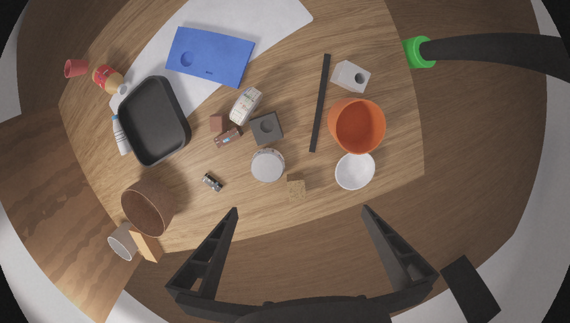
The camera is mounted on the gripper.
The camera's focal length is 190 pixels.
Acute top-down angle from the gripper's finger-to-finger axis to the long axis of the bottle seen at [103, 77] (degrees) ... 34
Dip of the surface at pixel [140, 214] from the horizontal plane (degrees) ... 85
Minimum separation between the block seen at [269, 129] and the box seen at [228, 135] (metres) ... 0.03
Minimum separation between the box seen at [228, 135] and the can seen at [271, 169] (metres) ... 0.06
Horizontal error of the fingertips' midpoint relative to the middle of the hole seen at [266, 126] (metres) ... 0.06
